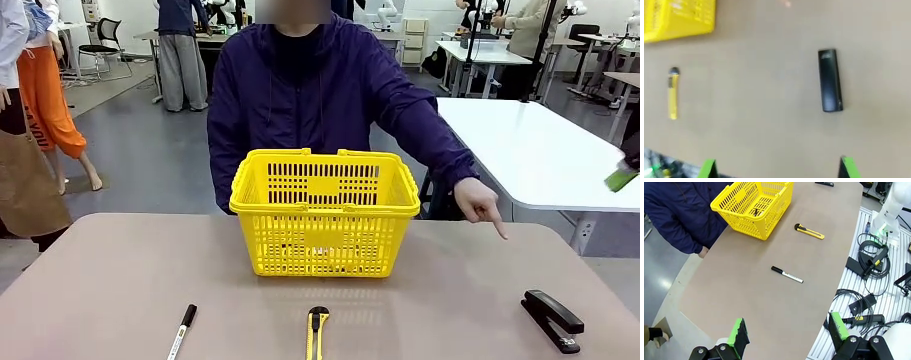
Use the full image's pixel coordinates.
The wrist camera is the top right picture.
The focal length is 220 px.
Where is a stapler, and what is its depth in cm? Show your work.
Position in the image: (829, 80)
Endpoints: (827, 49), (833, 112)
Apparent size = √((833 - 827)² + (112 - 49)²) = 63 px
Actual size ≈ 11.0 cm
Depth = focal length · actual size / apparent size = 220 · 11.0 / 63 = 38.4 cm
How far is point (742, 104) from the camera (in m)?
0.489
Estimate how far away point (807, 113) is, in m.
0.435
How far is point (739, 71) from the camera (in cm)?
48.3
